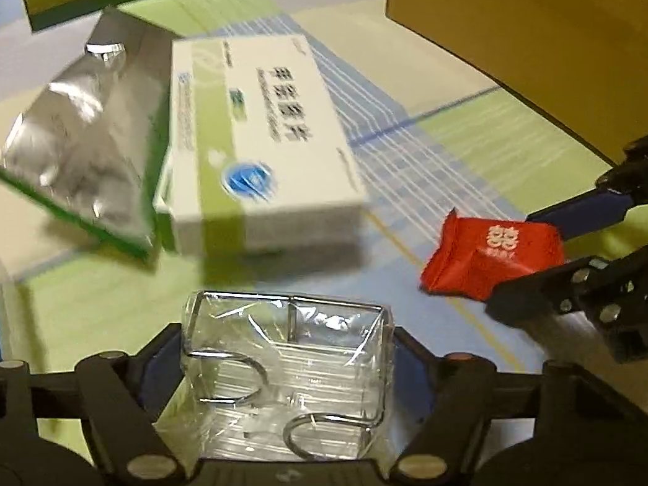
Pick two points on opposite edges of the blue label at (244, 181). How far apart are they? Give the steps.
Physical size ≈ 1.9 cm
Edge pixels: (222, 181), (274, 181)
Size in pixels = 274 − 222 = 52 px
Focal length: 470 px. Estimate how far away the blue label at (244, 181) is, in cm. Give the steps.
Depth = focal length × physical size / size in pixels = 470 × 1.9 / 52 = 17.2 cm
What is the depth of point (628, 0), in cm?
19.6
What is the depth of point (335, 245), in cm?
21.5
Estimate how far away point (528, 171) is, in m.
0.256
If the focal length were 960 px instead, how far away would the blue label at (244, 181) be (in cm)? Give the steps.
Depth = focal length × physical size / size in pixels = 960 × 1.9 / 52 = 35.1 cm
